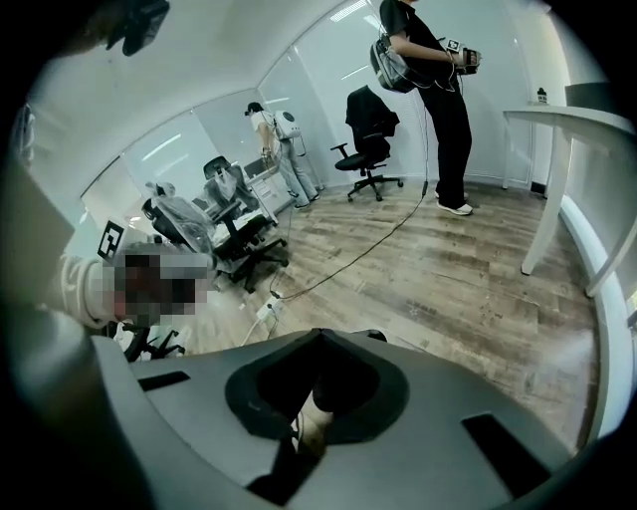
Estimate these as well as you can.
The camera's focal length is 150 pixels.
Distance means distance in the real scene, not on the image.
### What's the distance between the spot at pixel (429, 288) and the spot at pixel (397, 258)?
276 millimetres

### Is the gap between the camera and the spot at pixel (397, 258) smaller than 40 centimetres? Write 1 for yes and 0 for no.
0

